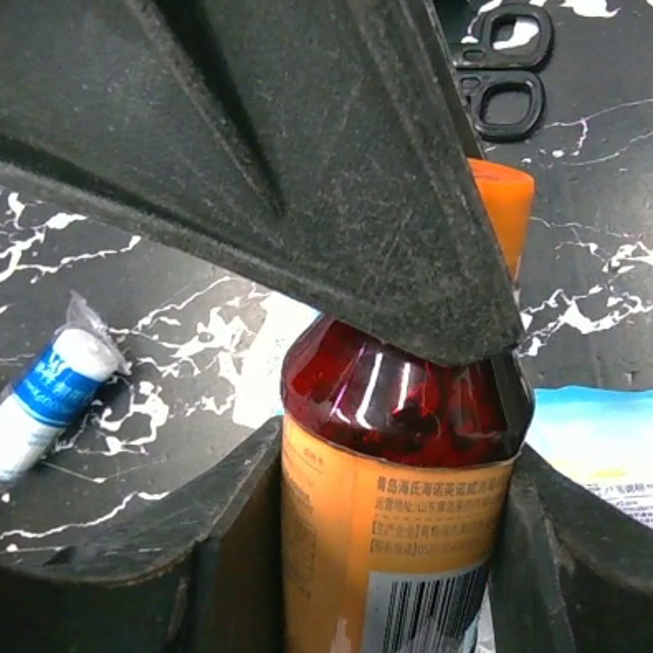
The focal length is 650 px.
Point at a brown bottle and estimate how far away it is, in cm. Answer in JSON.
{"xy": [402, 443], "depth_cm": 9.5}
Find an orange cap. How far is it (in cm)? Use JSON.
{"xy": [505, 187], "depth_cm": 9.2}
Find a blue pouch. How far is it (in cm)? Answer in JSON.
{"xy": [648, 448], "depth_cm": 23.5}
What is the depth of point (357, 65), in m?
0.071
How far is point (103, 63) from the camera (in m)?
0.075
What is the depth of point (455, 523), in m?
0.102
